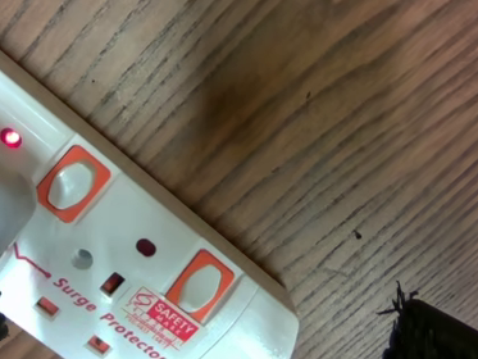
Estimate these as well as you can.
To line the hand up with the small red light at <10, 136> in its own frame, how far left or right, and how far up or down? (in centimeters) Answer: Left 5.8 cm / up 2.6 cm
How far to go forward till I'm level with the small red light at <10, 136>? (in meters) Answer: 0.050 m
